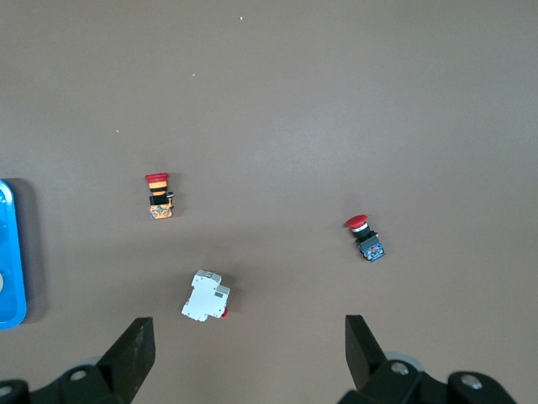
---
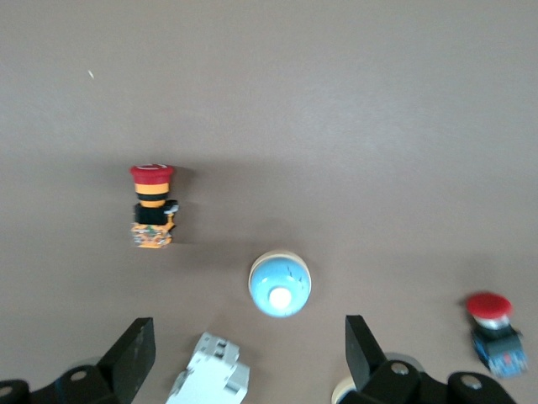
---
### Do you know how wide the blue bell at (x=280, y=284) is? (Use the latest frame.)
I'd estimate 2.4 inches.

